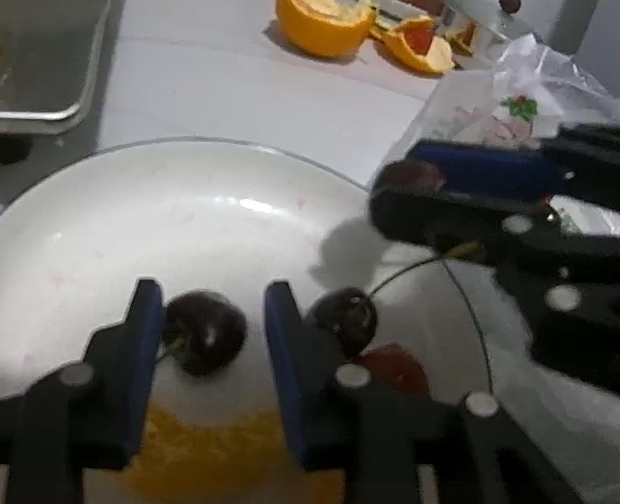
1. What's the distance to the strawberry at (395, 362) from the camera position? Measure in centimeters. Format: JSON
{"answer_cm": 13.7}
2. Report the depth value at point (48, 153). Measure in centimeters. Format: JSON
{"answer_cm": 19.0}
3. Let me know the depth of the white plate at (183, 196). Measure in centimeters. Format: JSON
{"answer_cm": 17.5}
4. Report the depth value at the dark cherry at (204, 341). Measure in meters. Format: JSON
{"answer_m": 0.125}
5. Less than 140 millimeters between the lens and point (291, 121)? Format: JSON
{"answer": false}
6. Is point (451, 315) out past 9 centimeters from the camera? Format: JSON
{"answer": true}
